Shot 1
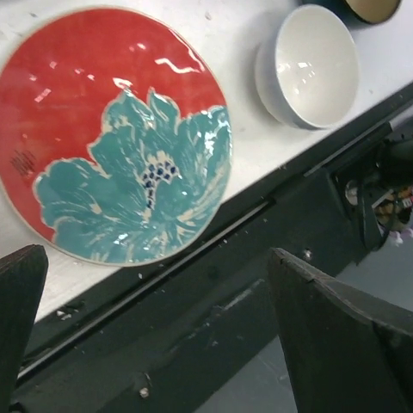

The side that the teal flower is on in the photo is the left.
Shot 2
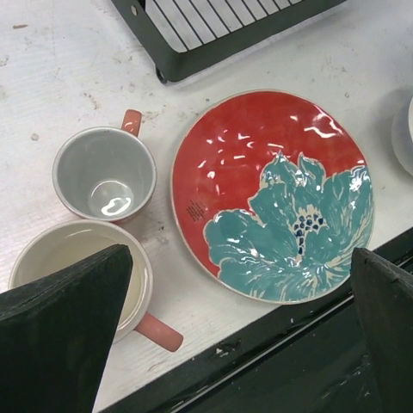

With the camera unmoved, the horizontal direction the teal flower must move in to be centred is left.
